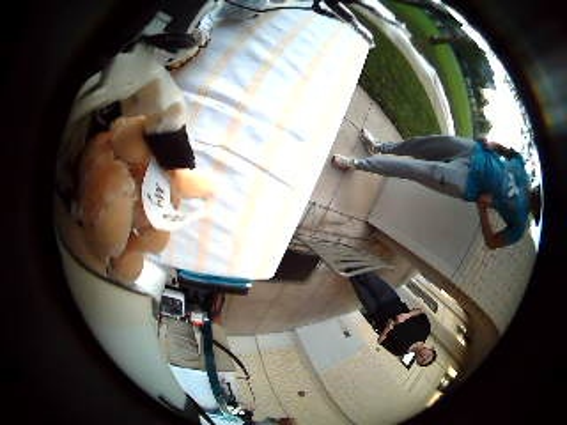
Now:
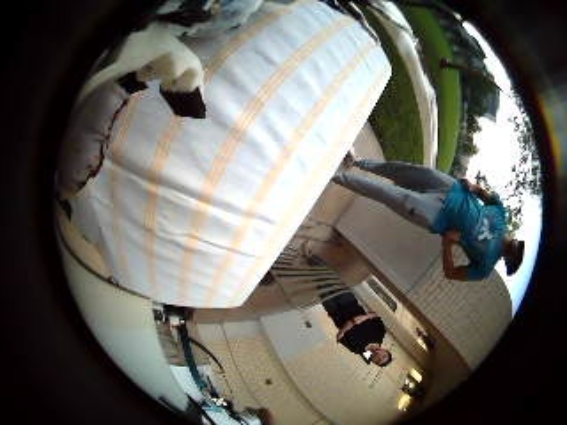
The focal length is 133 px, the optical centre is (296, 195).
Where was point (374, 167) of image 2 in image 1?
[395, 148]
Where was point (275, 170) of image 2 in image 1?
[297, 91]
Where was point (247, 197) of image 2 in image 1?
[276, 111]
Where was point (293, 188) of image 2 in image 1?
[315, 109]
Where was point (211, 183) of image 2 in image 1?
[247, 96]
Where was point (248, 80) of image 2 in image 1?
[270, 39]
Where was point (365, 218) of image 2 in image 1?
[398, 206]
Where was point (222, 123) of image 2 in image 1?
[255, 60]
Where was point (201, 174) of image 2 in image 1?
[239, 90]
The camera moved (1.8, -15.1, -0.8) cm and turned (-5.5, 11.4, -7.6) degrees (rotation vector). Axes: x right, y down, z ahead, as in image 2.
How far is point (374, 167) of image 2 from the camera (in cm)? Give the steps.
Match in image 1: (395, 148)
Lens distortion: too large to triangulate
Depth by eye ~ 103.8 cm
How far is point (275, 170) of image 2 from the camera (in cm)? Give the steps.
Match in image 1: (297, 91)
Lens distortion: too large to triangulate
Depth by eye ~ 17.0 cm
